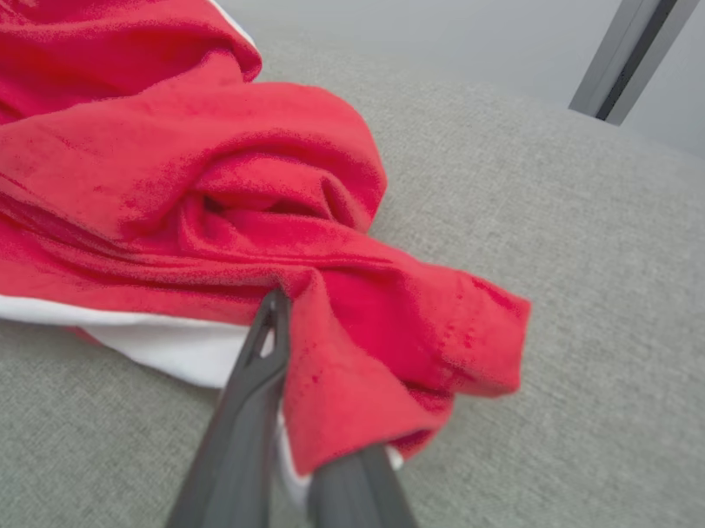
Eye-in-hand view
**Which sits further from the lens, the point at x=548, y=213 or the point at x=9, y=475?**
The point at x=548, y=213.

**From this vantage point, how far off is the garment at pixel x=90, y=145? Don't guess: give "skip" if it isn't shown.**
4.8 inches.

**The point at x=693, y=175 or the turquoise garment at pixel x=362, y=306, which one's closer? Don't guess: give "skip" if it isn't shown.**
skip

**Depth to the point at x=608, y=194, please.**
9.1 inches.

